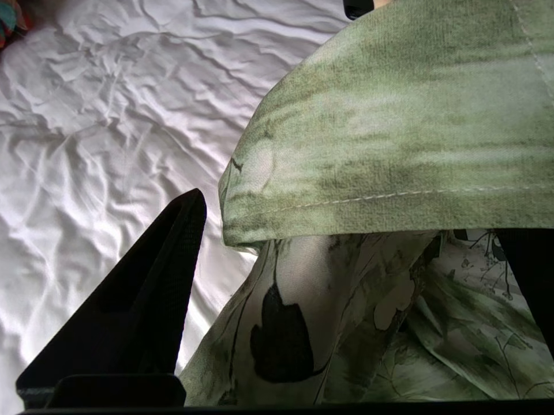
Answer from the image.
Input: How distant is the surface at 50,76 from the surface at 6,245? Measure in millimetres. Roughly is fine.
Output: 303mm
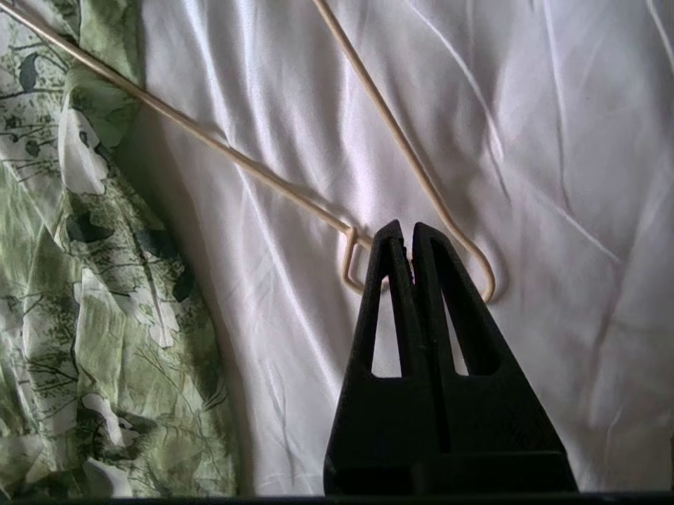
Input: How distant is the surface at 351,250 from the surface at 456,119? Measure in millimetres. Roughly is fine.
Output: 77mm
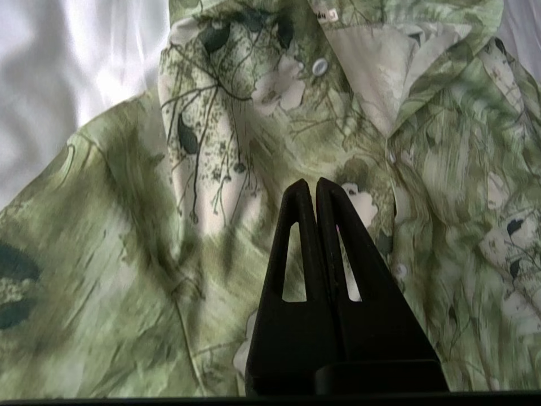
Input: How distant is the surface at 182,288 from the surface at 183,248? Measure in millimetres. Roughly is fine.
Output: 25mm
